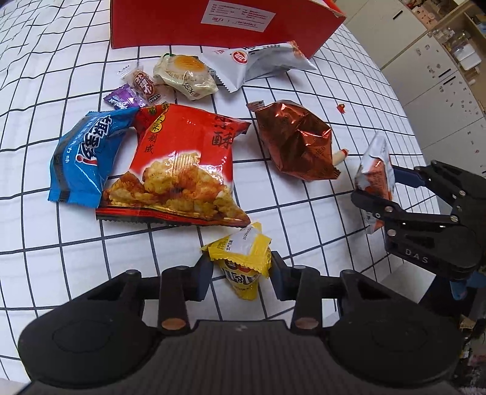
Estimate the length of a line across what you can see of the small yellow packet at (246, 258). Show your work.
Real size ~ 3.9 cm
Opposite edges: (225, 275), (271, 240)
Size in pixels = sqrt((271 - 225)**2 + (275 - 240)**2) = 58 px
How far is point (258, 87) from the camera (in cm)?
23.8
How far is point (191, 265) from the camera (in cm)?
16.4
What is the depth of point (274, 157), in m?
0.192
